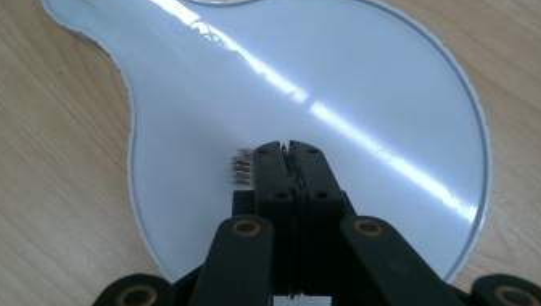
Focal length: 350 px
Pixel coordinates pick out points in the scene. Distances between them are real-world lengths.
1. How far are the spot at pixel (301, 242) and the spot at pixel (343, 174) from each other? Round it.
Approx. 9 cm
2. Work out how far the spot at pixel (198, 20) is from the spot at pixel (419, 200). Round it.
Approx. 14 cm
3. What depth does the camera see the spot at pixel (522, 41) at? Round it.
Approx. 17 cm
4. If you measured from the camera, how much farther would the spot at pixel (419, 200) be than the spot at pixel (395, 235)? Round it.
Approx. 9 cm
5. Depth comparison between the spot at pixel (343, 174) and the spot at pixel (301, 242): which is farther?
The spot at pixel (343, 174)
